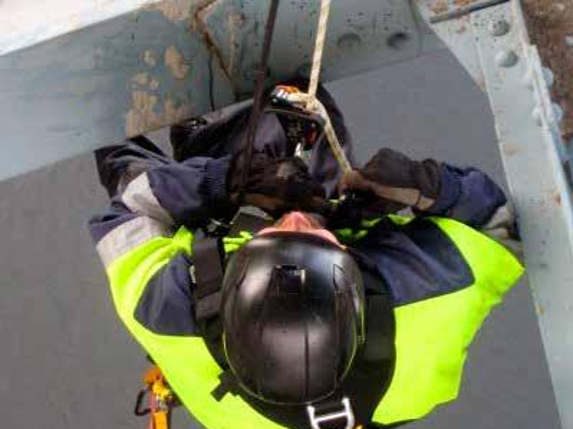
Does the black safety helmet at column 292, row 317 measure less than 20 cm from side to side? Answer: no
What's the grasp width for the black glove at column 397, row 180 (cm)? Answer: 10.5
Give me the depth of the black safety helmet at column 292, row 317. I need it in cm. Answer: 239.7
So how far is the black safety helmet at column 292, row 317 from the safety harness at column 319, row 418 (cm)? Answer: 19.7
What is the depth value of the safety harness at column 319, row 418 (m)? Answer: 2.468
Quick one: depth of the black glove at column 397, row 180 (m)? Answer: 2.595
